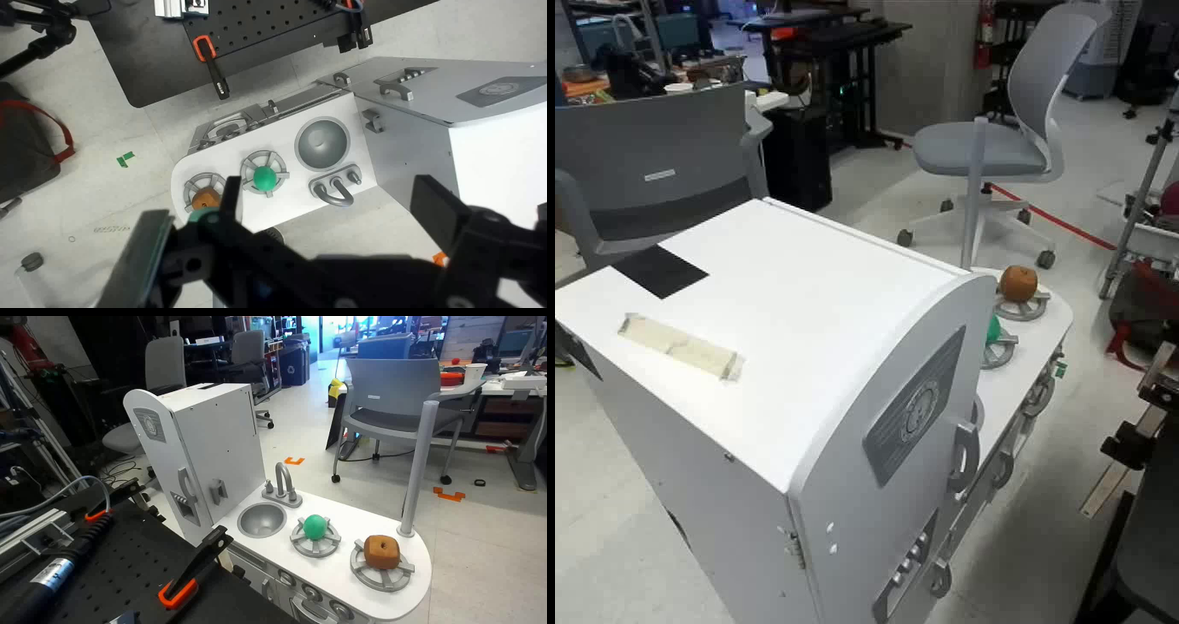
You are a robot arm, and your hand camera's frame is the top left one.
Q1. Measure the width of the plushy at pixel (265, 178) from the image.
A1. 6.7cm

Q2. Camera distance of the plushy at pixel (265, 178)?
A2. 85.7cm

